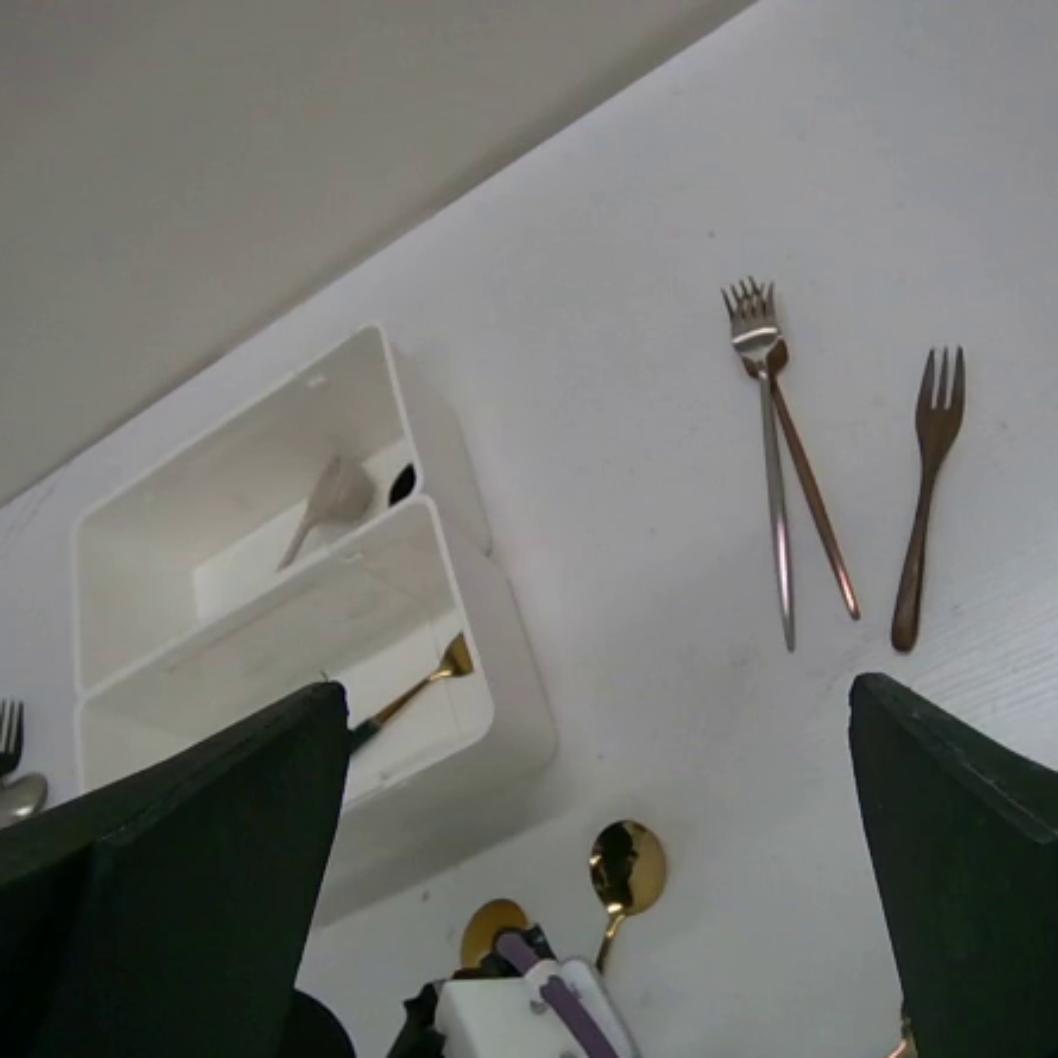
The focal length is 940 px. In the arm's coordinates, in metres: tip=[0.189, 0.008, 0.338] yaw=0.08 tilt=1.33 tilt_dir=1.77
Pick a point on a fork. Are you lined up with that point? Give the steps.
Fork: pixel (940, 402)
Spot straight below the gripper: (933, 890)
Gap right in the image ≈ 0.038 m
Gap up in the image ≈ 0.240 m
Image right, in the arm's axes = (cos(yaw), sin(yaw)) = (cos(0.08), sin(0.08)) = (0.997, 0.080)
Image up, in the arm's axes = (-sin(yaw), cos(yaw)) = (-0.080, 0.997)
Move = gap right × image right + gap up × image up = 0.038 × (0.997, 0.080) + 0.240 × (-0.080, 0.997) = (0.019, 0.242) m
Target = tip + move = (0.189, 0.008) + (0.019, 0.242) = (0.208, 0.250) m
Length of the move = √(0.019² + 0.242²) = 0.243 m
Lined up (within 0.02 m)? 0.243 ≥ 0.02, so no
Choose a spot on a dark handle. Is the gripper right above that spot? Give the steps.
Dark handle: pixel (907, 605)
Spot straight below the gripper: (933, 890)
Gap right in the image ≈ 0.007 m (as if seen from straight overhead; perspective puts the point's pixel left of the landing spot)
Gap up in the image ≈ 0.131 m
Image right, in the arm's axes = (cos(yaw), sin(yaw)) = (cos(0.08), sin(0.08)) = (0.997, 0.080)
Image up, in the arm's axes = (-sin(yaw), cos(yaw)) = (-0.080, 0.997)
Move = gap right × image right + gap up × image up = 0.007 × (0.997, 0.080) + 0.131 × (-0.080, 0.997) = (-0.004, 0.131) m
Target = tip + move = (0.189, 0.008) + (-0.004, 0.131) = (0.185, 0.139) m
Length of the move = √((-0.004)² + 0.131²) = 0.131 m
Lined up (within 0.02 m)? 0.131 ≥ 0.02, so no
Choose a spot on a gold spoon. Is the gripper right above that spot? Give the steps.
Gold spoon: pixel (628, 861)
Spot straight below the gripper: (933, 890)
Gap right in the image ≈ -0.147 m
Gap up in the image ≈ 0.022 m
Image right, in the arm's axes = (cos(yaw), sin(yaw)) = (cos(0.08), sin(0.08)) = (0.997, 0.080)
Image up, in the arm's axes = (-sin(yaw), cos(yaw)) = (-0.080, 0.997)
Move = gap right × image right + gap up × image up = -0.147 × (0.997, 0.080) + 0.022 × (-0.080, 0.997) = (-0.148, 0.010) m
Target = tip + move = (0.189, 0.008) + (-0.148, 0.010) = (0.041, 0.018) m
Length of the move = √((-0.148)² + 0.010²) = 0.148 m
Lined up (within 0.02 m)? 0.148 ≥ 0.02, so no
